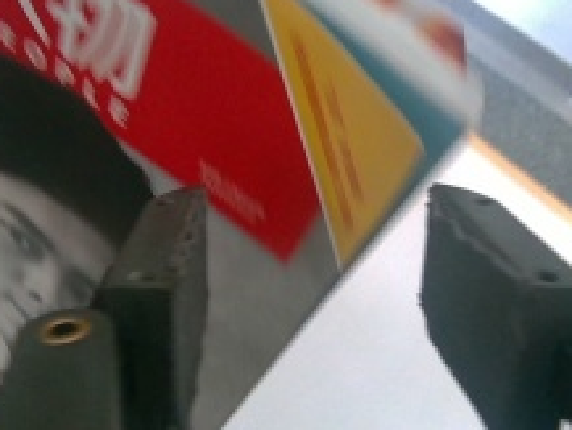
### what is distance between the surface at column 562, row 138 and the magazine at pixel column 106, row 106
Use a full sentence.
The Euclidean distance from the surface at column 562, row 138 to the magazine at pixel column 106, row 106 measures 169.1 cm.

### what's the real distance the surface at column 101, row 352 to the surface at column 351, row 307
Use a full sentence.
The actual distance between the surface at column 101, row 352 and the surface at column 351, row 307 is close to 31.5 cm.

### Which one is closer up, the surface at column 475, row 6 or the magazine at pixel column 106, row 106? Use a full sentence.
When the surface at column 475, row 6 and the magazine at pixel column 106, row 106 are compared by distance to the camera, the closer is the magazine at pixel column 106, row 106.

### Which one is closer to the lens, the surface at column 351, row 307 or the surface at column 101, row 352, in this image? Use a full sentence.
In this photo, of the surface at column 351, row 307 and the surface at column 101, row 352, the one closer to the camera is the surface at column 101, row 352.

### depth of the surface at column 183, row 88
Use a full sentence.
The surface at column 183, row 88 has a depth from the camera of 12.8 cm.

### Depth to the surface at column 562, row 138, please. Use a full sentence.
Relative to the camera, the surface at column 562, row 138 sits at a depth of 161.1 cm.

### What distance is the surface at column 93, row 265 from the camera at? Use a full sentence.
The distance from the camera to the surface at column 93, row 265 is 16.7 cm.

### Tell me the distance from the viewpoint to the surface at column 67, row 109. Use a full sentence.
The surface at column 67, row 109 appears at a camera distance of 14.9 cm.

